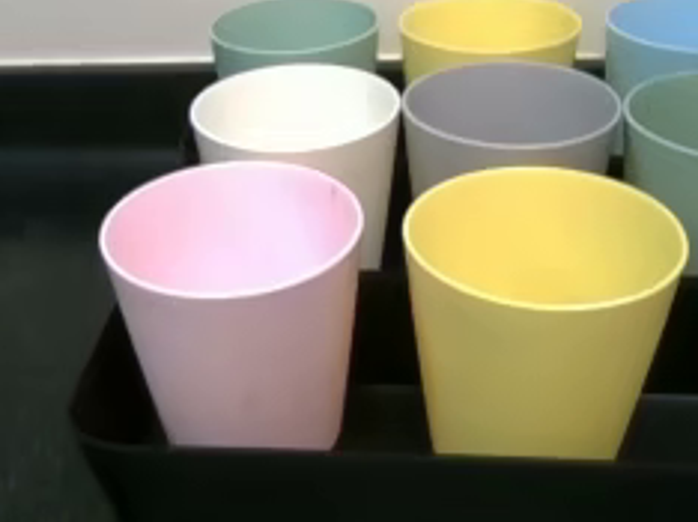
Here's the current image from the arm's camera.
To make the grey cup located at (514, 120) bump the pink cup located at (234, 302) by a sideways shove, should the shove go leftward or rightward, as the camera sees it?
[A] leftward
[B] rightward
-> [A] leftward
A laser rangefinder at the camera fires one pulse that strikes both the yellow cup located at (544, 308) and the grey cup located at (514, 120). Does the reflection off the yellow cup located at (544, 308) come back later?
[A] no
[B] yes
-> [A] no
If the frame stays fixed, which way must the picture move to put the grey cup located at (514, 120) in the centre, right or left?
[A] right
[B] left
-> [B] left
Counting objects from the left edge of the photo, would the pink cup located at (234, 302) be counted before the yellow cup located at (544, 308)?
[A] no
[B] yes
-> [B] yes
Suppose the grey cup located at (514, 120) and the pink cup located at (234, 302) traded spots. Would the grey cup located at (514, 120) then be nearer the camera than the pink cup located at (234, 302)?
[A] no
[B] yes
-> [B] yes
